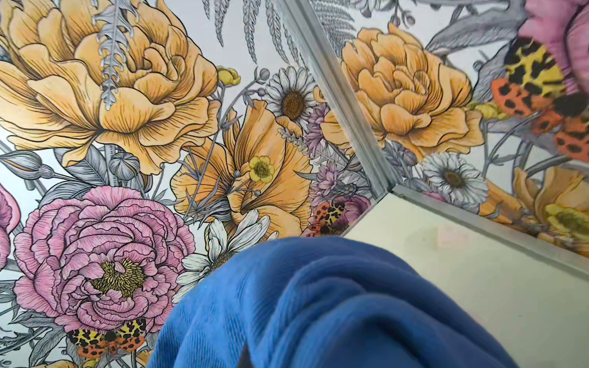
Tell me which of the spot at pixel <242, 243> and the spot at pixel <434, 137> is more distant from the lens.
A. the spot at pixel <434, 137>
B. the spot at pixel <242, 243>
B. the spot at pixel <242, 243>

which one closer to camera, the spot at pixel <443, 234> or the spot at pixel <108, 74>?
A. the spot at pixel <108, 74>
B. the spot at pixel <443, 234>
A. the spot at pixel <108, 74>

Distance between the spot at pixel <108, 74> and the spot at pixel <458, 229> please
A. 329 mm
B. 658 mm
B. 658 mm

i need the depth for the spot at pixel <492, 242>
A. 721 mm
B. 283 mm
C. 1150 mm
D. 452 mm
D. 452 mm

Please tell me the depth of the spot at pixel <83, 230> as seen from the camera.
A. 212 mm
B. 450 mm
B. 450 mm

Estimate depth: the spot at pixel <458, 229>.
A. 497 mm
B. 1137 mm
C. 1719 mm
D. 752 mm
A. 497 mm

